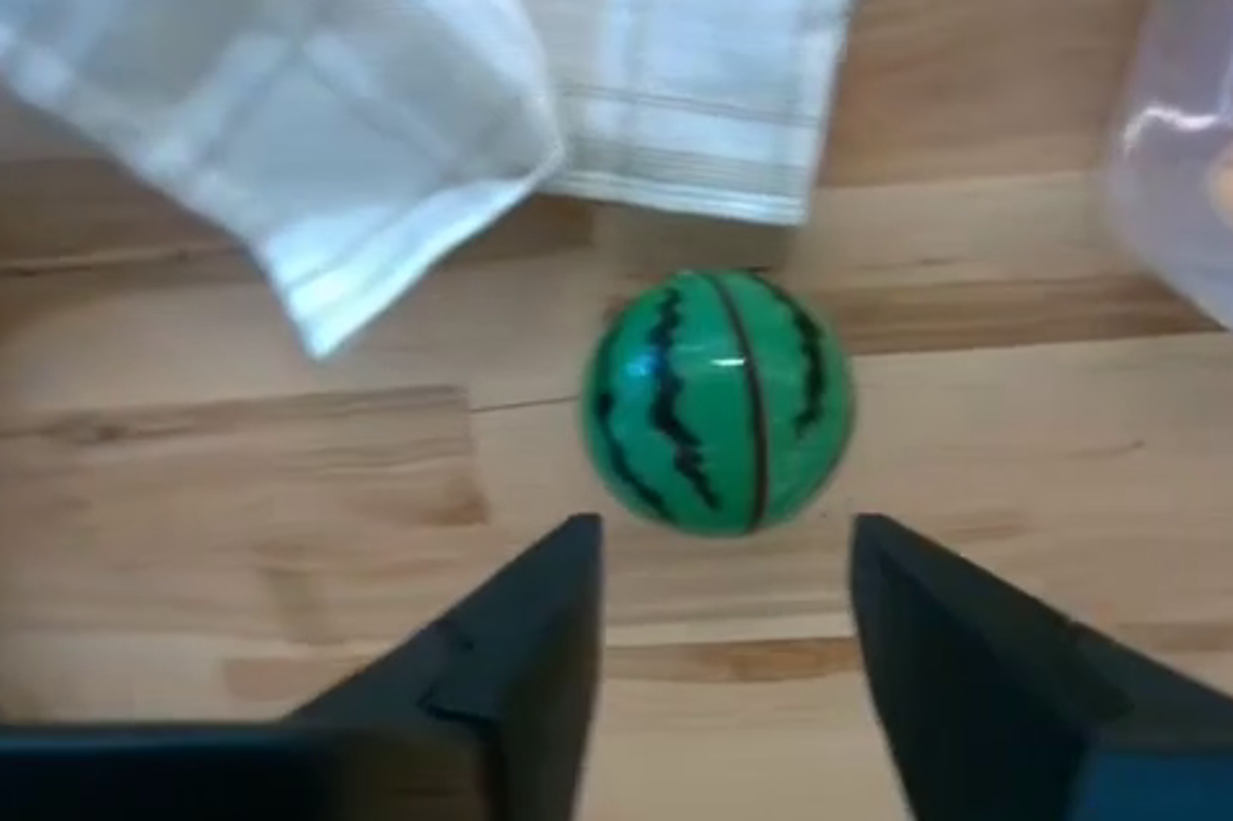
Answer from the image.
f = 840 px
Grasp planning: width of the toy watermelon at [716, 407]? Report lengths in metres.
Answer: 0.058
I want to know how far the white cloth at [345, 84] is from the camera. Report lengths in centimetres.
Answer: 17.2
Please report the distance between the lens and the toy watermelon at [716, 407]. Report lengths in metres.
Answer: 0.169
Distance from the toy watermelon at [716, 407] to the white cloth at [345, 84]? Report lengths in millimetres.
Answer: 102
